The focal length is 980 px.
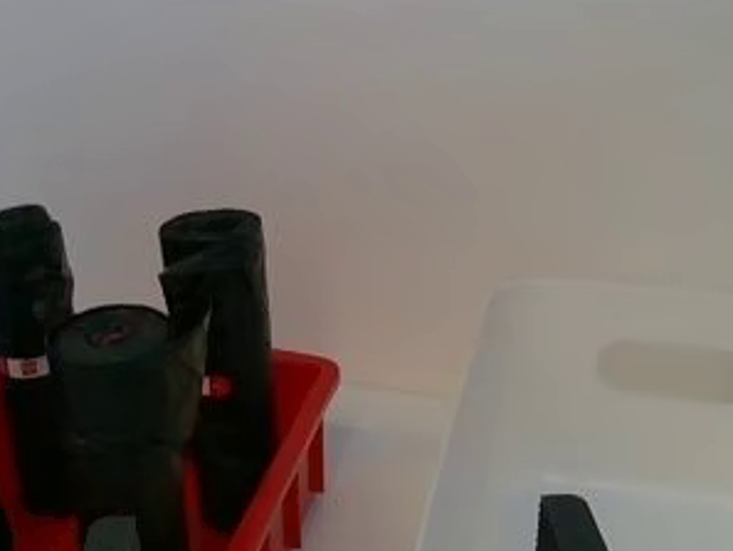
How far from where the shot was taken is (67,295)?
46.7 cm

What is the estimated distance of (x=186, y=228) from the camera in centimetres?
43.8

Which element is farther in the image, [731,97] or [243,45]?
[243,45]

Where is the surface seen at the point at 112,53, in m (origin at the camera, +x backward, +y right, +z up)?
(-0.576, -0.154, 0.135)

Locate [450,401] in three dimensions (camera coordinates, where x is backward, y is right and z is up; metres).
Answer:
(-0.617, 0.052, -0.078)

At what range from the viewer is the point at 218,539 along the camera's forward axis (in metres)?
0.483

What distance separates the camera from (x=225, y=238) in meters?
0.428

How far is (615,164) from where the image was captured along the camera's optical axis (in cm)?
53.4

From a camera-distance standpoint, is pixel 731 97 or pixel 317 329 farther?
pixel 317 329

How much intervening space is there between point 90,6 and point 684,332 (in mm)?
382

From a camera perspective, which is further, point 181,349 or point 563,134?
point 563,134

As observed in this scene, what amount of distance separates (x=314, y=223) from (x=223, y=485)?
183mm

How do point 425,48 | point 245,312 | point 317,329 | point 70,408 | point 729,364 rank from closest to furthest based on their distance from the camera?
1. point 70,408
2. point 245,312
3. point 729,364
4. point 425,48
5. point 317,329

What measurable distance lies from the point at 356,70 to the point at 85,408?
0.281 meters

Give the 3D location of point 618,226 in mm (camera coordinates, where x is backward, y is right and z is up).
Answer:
(-549, 140, 28)

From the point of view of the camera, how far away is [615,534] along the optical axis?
498mm

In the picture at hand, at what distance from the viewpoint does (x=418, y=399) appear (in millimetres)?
620

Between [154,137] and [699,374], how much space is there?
340 mm

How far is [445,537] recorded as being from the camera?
0.380 meters

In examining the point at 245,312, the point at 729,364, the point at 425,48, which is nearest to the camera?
the point at 245,312

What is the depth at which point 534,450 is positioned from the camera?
1.732 feet

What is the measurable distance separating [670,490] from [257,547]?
0.790 feet

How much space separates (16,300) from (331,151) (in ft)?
0.678
